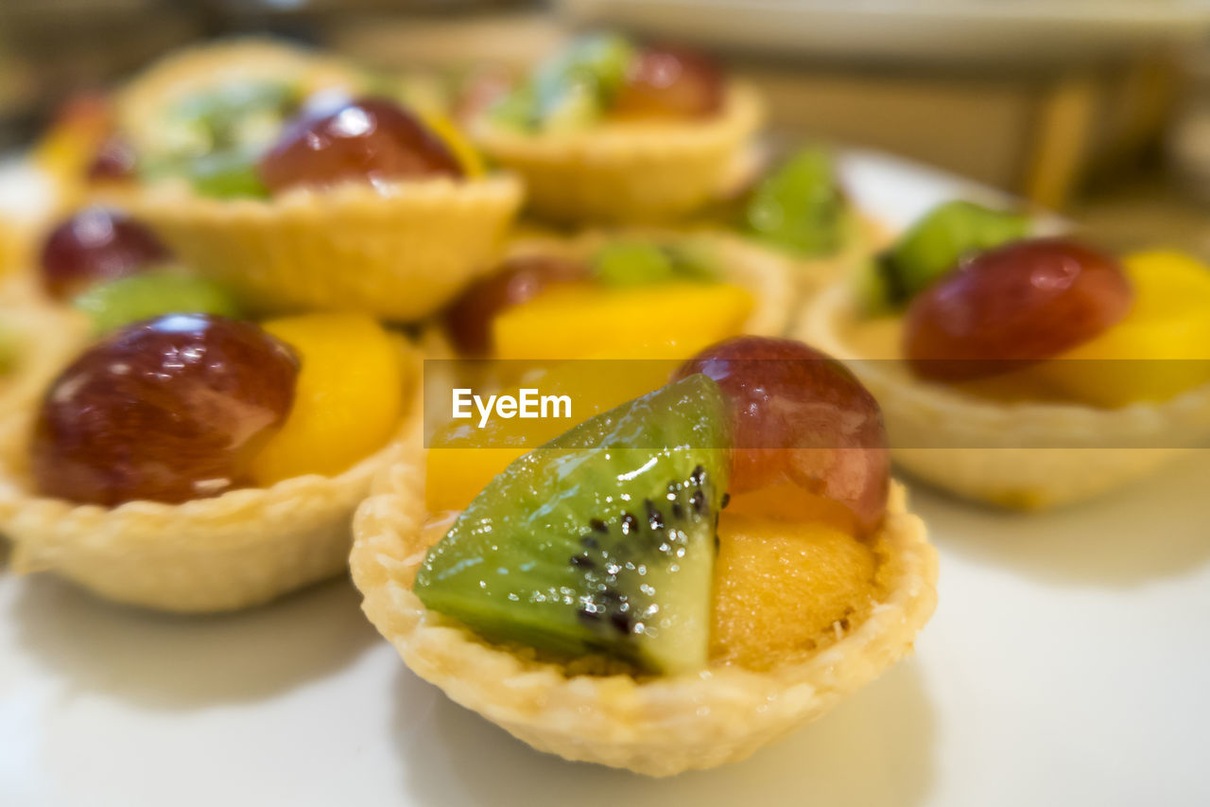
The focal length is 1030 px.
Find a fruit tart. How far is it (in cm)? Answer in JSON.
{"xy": [665, 570], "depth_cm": 10.3}
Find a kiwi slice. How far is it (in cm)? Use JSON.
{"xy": [596, 537], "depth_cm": 10.4}
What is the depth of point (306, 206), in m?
0.146
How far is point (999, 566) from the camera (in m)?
0.149
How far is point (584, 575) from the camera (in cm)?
10.3
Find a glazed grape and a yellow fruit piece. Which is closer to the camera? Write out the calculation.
Glazed grape: at (164, 411), depth ~ 12.7 cm
Yellow fruit piece: at (621, 322), depth ~ 15.6 cm
Depths: 12.7 < 15.6
Closer to the camera: glazed grape
